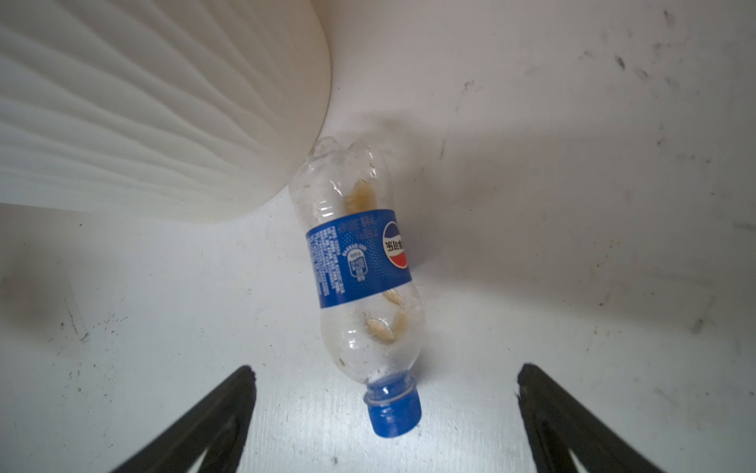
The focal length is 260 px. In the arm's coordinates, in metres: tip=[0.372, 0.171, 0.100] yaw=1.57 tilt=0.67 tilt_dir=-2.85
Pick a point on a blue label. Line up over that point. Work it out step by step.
Blue label: pixel (358, 257)
Spot straight below the gripper: (406, 349)
Gap right in the picture ≈ -0.021 m
Gap up in the picture ≈ 0.044 m
Picture right, in the arm's axes = (cos(yaw), sin(yaw)) = (cos(1.57), sin(1.57)) = (0.001, 1.000)
Picture up, in the arm's axes = (-sin(yaw), cos(yaw)) = (-1.000, 0.001)
Move = gap right · picture right + gap up · picture up = -0.021 · (0.001, 1.000) + 0.044 · (-1.000, 0.001) = (-0.044, -0.021) m
Target = tip + move = (0.372, 0.171) + (-0.044, -0.021) = (0.328, 0.150) m
Distance to move = √((-0.044)² + (-0.021)²) = 0.049 m
Lined up to begin with (within 0.02 m)? 0.049 ≥ 0.02, so no
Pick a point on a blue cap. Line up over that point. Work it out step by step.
Blue cap: pixel (395, 412)
Spot straight below the gripper: (406, 349)
Gap right in the picture ≈ -0.006 m
Gap up in the picture ≈ -0.031 m
Picture right, in the arm's axes = (cos(yaw), sin(yaw)) = (cos(1.57), sin(1.57)) = (0.001, 1.000)
Picture up, in the arm's axes = (-sin(yaw), cos(yaw)) = (-1.000, 0.001)
Move = gap right · picture right + gap up · picture up = -0.006 · (0.001, 1.000) + (-0.031) · (-1.000, 0.001) = (0.031, -0.006) m
Target = tip + move = (0.372, 0.171) + (0.031, -0.006) = (0.403, 0.165) m
Distance to move = √(0.031² + (-0.006)²) = 0.032 m
Lined up to begin with (within 0.02 m)? 0.032 ≥ 0.02, so no
